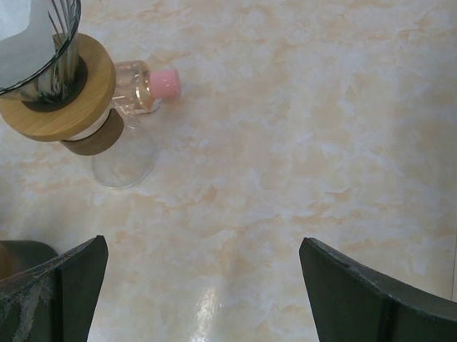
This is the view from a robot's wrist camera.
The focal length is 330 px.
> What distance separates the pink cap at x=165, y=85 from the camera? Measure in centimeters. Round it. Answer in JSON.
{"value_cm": 38}
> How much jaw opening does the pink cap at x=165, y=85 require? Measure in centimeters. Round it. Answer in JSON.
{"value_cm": 3}
